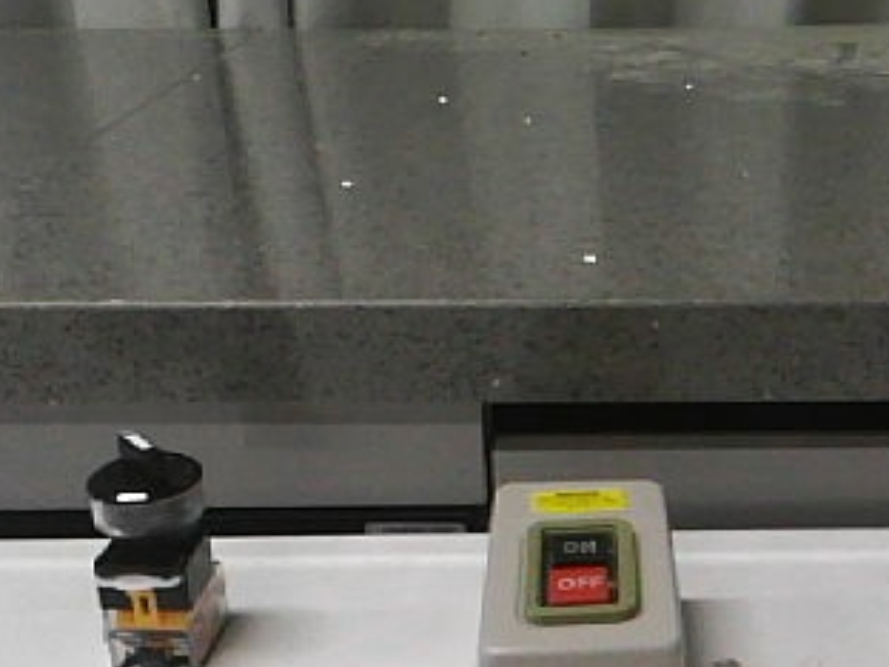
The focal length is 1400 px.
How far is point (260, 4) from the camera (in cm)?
105.5
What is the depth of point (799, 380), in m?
0.526
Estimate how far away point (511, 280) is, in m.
0.539
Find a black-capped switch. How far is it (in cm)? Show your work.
Pixel: (152, 557)
Edge pixels: (94, 559), (210, 548)
Span in the image = √((210 − 94)² + (559 − 548)²) = 117 px
Real span ≈ 3.5 cm
Depth = focal length × real span ÷ span in the image = 1400 × 3.5 ÷ 117 = 41.9 cm
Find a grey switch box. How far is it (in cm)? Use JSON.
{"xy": [579, 625], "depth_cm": 40.0}
